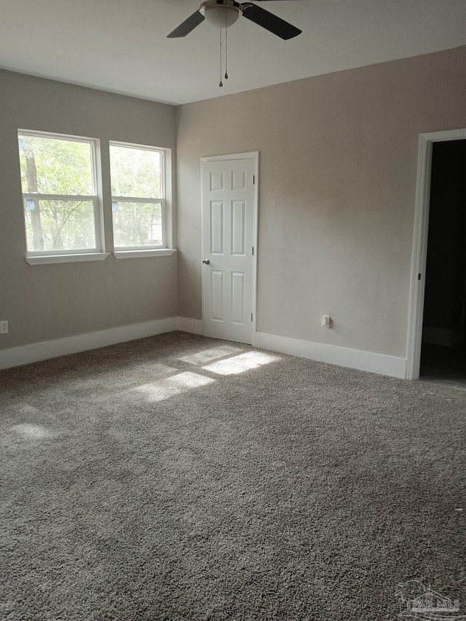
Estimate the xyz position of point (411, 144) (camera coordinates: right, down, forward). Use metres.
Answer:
(1.51, -1.40, 4.15)

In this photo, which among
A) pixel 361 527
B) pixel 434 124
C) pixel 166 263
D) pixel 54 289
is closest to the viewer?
pixel 361 527

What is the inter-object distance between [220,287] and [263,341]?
0.87 m

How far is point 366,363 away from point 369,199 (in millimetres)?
1527

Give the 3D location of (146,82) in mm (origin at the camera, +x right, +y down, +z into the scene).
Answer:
(-846, -2237, 4829)

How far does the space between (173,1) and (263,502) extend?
9.60ft

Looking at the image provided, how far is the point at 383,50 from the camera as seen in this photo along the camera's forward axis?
386 centimetres

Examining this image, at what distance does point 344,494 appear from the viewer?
2619mm

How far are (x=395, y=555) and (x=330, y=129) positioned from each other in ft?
12.2

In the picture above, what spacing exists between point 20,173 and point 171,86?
172 cm

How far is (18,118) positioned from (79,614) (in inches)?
167

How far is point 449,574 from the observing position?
2.02 metres

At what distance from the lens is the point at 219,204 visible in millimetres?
5665

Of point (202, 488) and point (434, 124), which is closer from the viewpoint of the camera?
point (202, 488)

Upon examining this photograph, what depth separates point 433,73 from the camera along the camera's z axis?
3.93 meters

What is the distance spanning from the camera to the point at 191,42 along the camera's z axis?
3636 mm

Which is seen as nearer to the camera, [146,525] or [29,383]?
[146,525]

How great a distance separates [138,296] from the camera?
587 cm

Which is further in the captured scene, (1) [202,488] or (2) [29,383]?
(2) [29,383]

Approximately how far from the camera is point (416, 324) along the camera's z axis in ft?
14.2

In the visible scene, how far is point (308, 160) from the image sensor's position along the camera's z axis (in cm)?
483

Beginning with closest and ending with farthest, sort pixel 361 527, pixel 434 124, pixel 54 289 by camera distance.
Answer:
1. pixel 361 527
2. pixel 434 124
3. pixel 54 289

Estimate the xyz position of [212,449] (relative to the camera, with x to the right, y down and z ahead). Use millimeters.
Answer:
(-130, 877, 3105)
